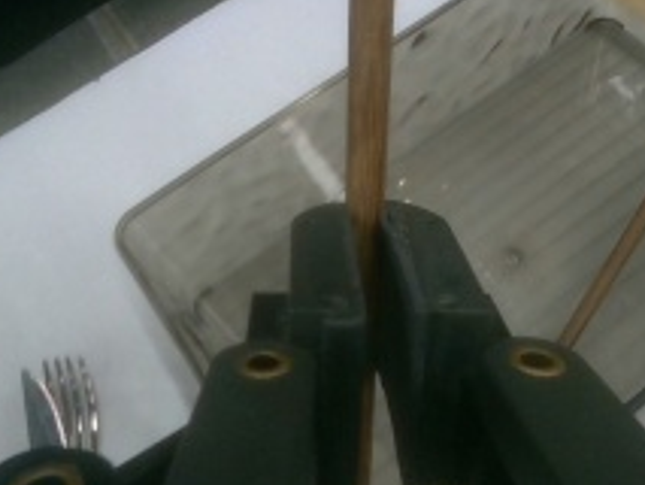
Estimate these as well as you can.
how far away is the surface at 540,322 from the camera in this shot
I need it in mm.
It's roughly 272 millimetres from the lens.

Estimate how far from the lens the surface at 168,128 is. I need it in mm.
Its depth is about 355 millimetres.

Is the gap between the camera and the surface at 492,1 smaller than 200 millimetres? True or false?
False.

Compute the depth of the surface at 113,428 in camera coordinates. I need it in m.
The depth is 0.285 metres.

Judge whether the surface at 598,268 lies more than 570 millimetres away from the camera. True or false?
False.

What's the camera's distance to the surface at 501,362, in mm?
Somewhere near 69 millimetres.

